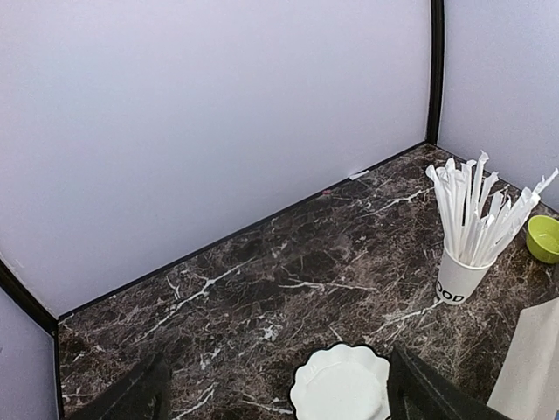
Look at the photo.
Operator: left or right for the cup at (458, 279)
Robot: Right.
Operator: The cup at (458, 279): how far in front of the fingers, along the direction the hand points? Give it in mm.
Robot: 239 millimeters.
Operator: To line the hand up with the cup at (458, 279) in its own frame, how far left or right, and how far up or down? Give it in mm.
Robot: 269 millimeters right and 155 millimeters down.
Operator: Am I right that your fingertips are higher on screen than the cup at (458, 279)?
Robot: No.
